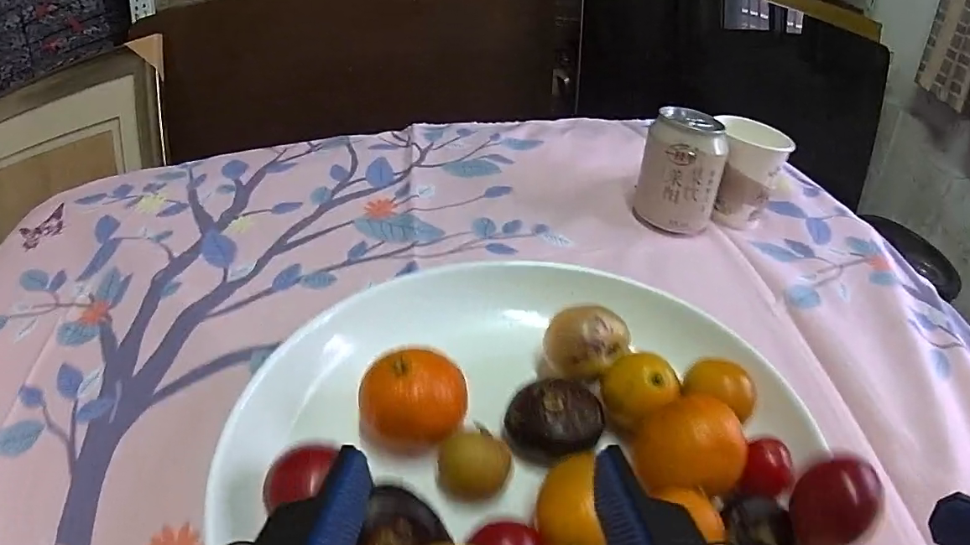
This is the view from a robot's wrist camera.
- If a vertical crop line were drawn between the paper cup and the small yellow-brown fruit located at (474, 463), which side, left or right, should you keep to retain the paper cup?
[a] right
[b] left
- a
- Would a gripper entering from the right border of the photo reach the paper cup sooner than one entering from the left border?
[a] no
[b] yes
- b
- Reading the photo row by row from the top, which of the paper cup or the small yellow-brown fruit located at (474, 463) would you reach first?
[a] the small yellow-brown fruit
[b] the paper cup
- b
